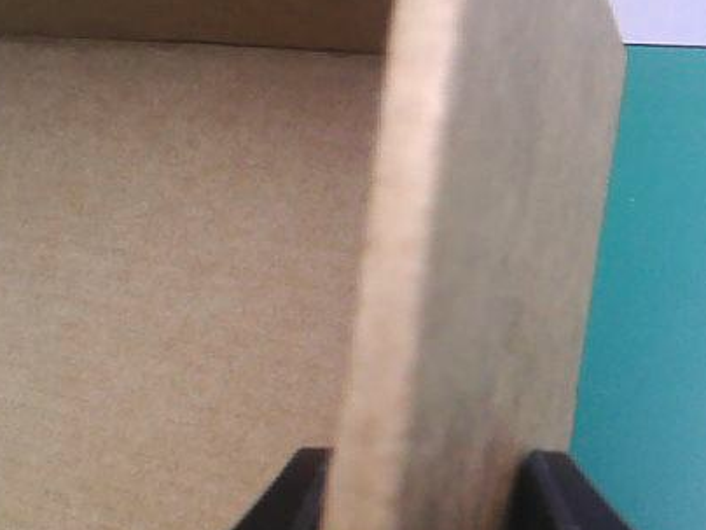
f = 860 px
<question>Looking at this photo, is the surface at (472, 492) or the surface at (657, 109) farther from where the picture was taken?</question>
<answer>The surface at (657, 109)</answer>
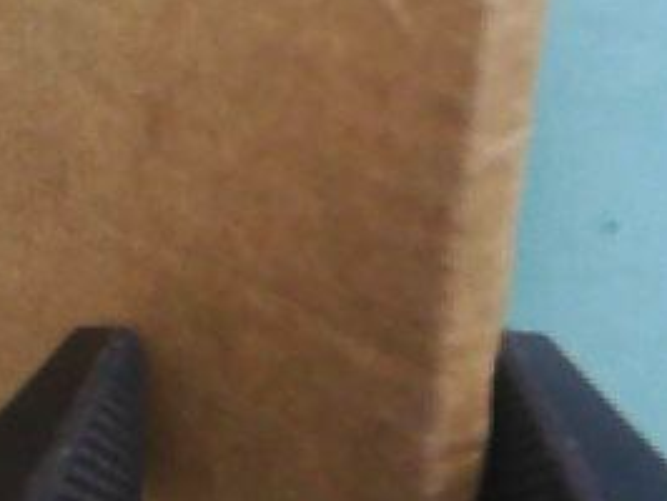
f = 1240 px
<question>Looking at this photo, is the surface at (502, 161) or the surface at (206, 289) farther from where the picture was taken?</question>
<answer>The surface at (206, 289)</answer>
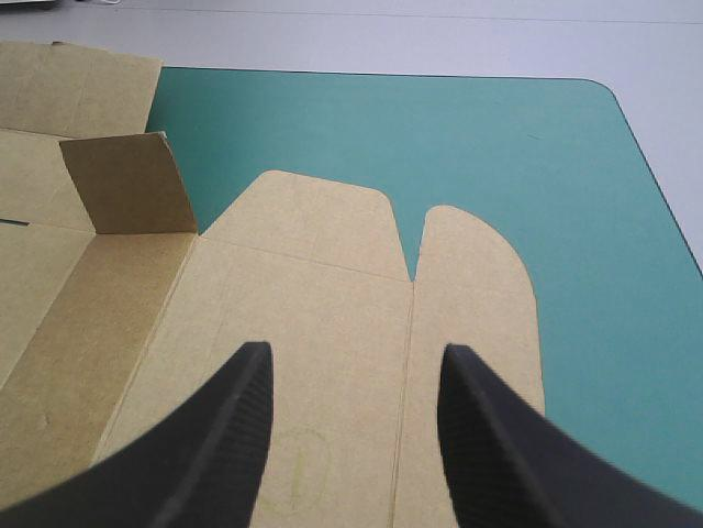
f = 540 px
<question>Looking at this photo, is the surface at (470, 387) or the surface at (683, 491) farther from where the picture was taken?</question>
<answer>The surface at (683, 491)</answer>
